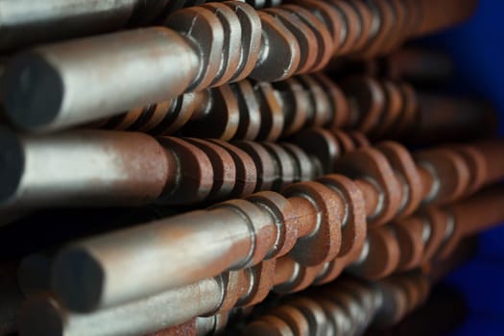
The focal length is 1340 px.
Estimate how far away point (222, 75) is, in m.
0.79
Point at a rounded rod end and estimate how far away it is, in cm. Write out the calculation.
Position in the image: (78, 277)
Edges: (69, 248), (87, 311)
Size in the image = √((87 - 69)² + (311 - 248)²) = 66 px
True size ≈ 3.4 cm
Distance = focal length · true size / size in the image = 1340 · 3.4 / 66 = 69.0 cm
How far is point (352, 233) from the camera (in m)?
0.89
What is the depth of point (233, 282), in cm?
82.2
